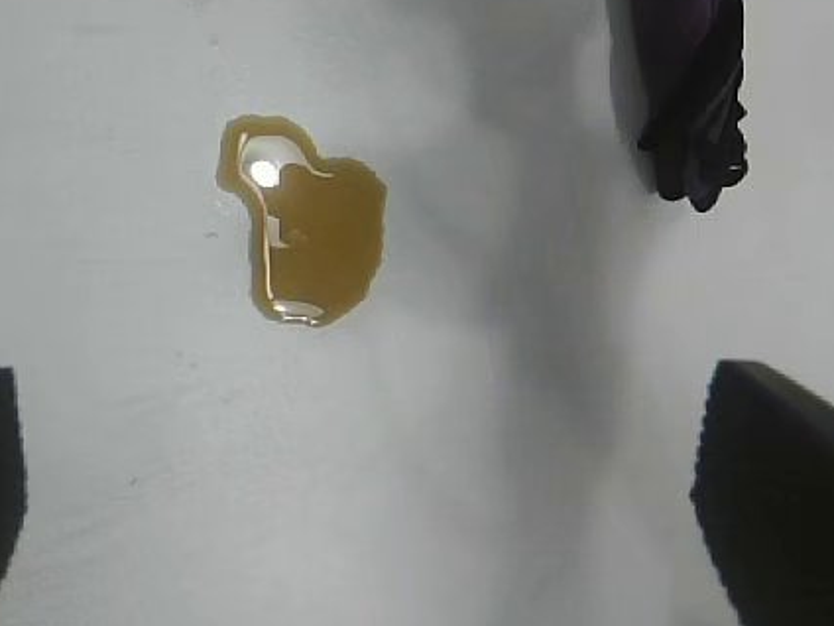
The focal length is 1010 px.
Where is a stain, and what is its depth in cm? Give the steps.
Location: (305, 231)
Endpoints: (302, 128), (302, 323)
Apparent size = 323 - 128 = 195 px
Physical size ≈ 6.5 cm
Depth = focal length * physical size / apparent size = 1010 * 6.5 / 195 = 33.7 cm
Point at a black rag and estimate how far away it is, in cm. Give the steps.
Location: (687, 71)
Endpoints: (642, 78), (742, 75)
Apparent size = sqrt((742 - 642)^2 + (78 - 75)^2) = 100 px
Physical size ≈ 3.8 cm
Depth = focal length * physical size / apparent size = 1010 * 3.8 / 100 = 38.4 cm
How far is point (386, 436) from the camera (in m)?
0.36
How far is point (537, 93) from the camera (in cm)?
38.6
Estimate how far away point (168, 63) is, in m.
0.30
